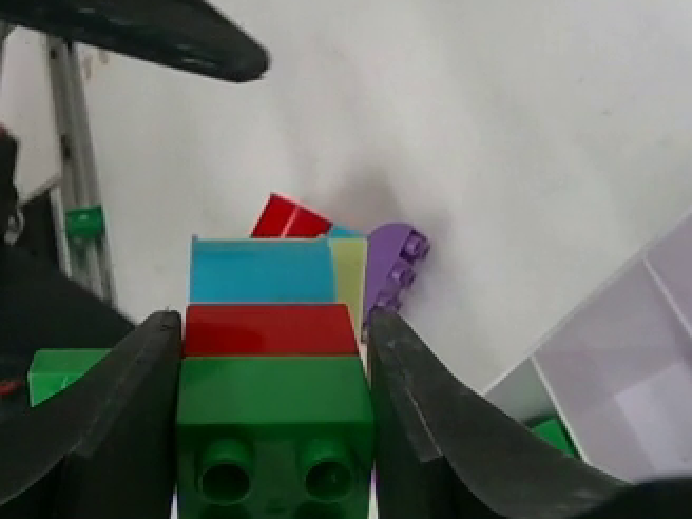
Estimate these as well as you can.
Q1. Which is nearer to us in this shot, the spot at (89, 222) or the spot at (201, 496)? Answer in a sentence.
A1. Pretty sure it's the spot at (201, 496).

Q2. What is the depth value of the spot at (551, 433)? Answer in a sentence.
A2. Its depth is about 0.336 metres.

Q3. is the spot at (224, 62) closer than 0.3 metres to the camera
Reply YES or NO.
A3. YES

Q4. Estimate how far from the lens the spot at (511, 467) is. Tell me briefly.
A4. About 0.080 metres.

Q5. Quick one: depth of the spot at (558, 13)? Tell me briefly.
A5. 0.428 metres.

